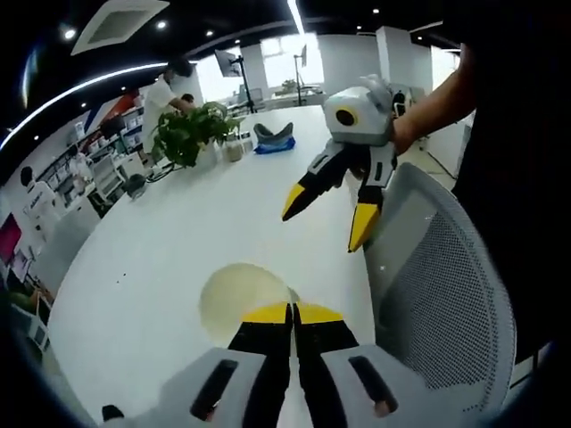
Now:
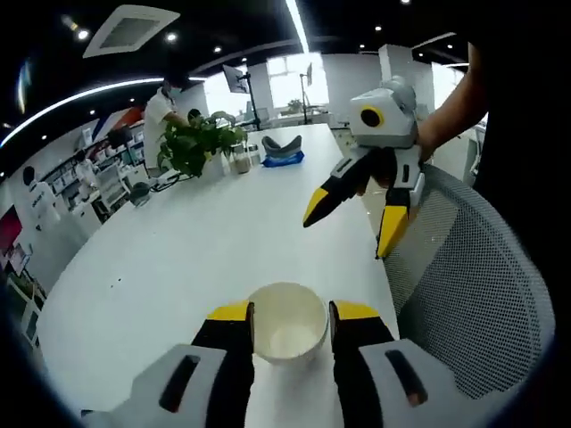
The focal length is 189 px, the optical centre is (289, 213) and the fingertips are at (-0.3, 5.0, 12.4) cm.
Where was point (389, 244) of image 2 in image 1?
[360, 240]
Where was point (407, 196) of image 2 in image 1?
[379, 194]
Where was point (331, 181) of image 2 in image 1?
[307, 177]
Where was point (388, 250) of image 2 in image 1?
[359, 244]
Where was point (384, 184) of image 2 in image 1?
[362, 178]
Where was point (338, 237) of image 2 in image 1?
[322, 227]
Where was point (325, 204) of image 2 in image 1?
[302, 199]
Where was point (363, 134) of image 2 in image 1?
[339, 131]
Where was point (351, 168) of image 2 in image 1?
[326, 164]
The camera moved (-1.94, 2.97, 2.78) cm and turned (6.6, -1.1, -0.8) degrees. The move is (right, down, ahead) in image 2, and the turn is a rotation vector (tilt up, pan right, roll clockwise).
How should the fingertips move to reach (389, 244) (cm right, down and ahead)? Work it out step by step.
Same point in image 1: (360, 240)
Lens distortion: too large to triangulate
Estimated depth ≈ 14.5 cm
Right of the camera ≈ 8.6 cm
Down from the camera ≈ 2.7 cm
Offset = (right, down, depth) - fingertips = (8.6, 2.7, 14.5) - (-0.3, 5.0, 12.4) = (8.9, -2.3, 2.1) cm
Is that point where the fingertips would close? no
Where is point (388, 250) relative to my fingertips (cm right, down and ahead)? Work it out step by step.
Same point in image 1: (359, 244)
Lens distortion: too large to triangulate
Estimated depth ≈ 14.7 cm
Right of the camera ≈ 8.6 cm
Down from the camera ≈ 3.2 cm
Offset = (right, down, depth) - fingertips = (8.6, 3.2, 14.7) - (-0.3, 5.0, 12.4) = (8.9, -1.8, 2.3) cm
Is that point where the fingertips would close? no
